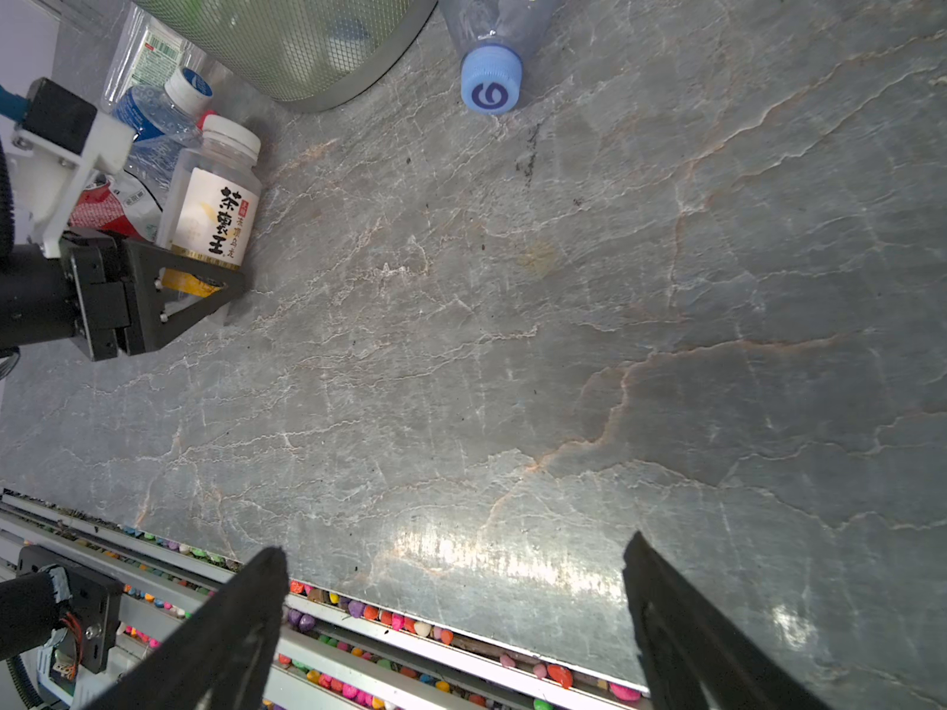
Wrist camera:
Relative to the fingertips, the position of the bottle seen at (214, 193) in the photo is higher.
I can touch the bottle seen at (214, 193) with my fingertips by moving 17.2 centimeters left, 4.7 centimeters up and 24.6 centimeters forward.
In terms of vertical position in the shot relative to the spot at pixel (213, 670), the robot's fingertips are further up.
